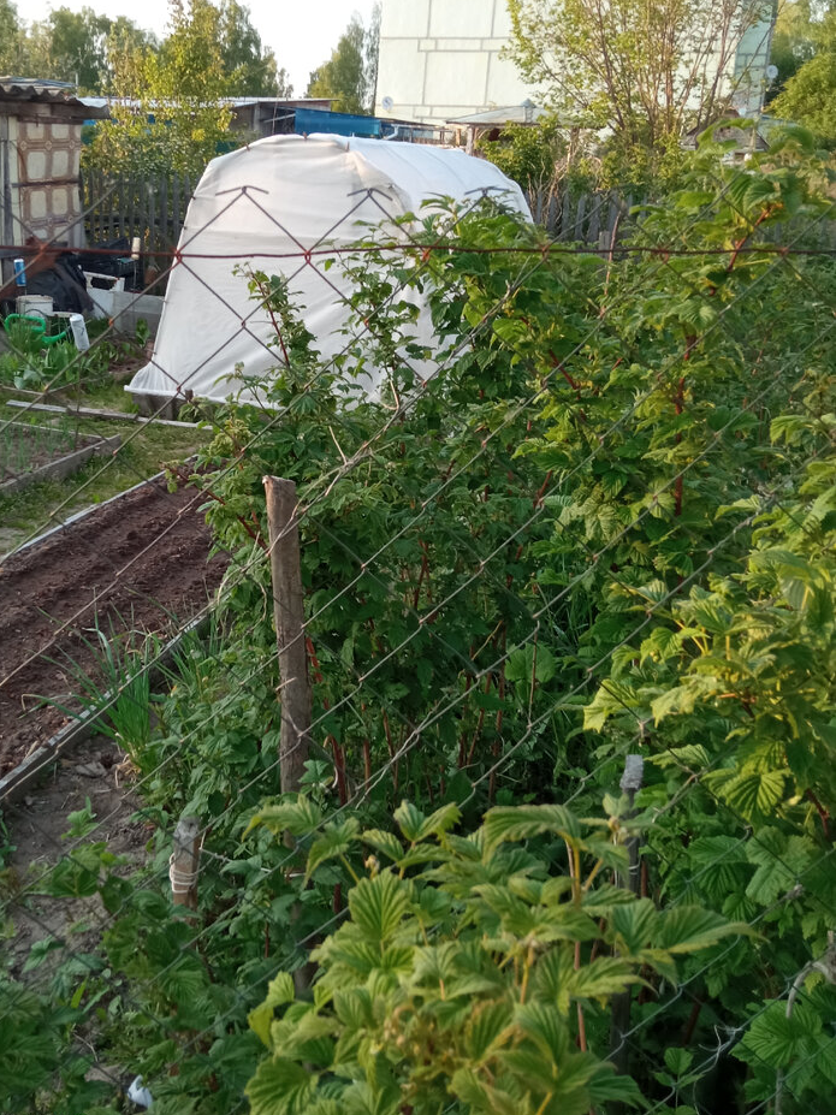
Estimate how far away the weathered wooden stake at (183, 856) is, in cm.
201.2
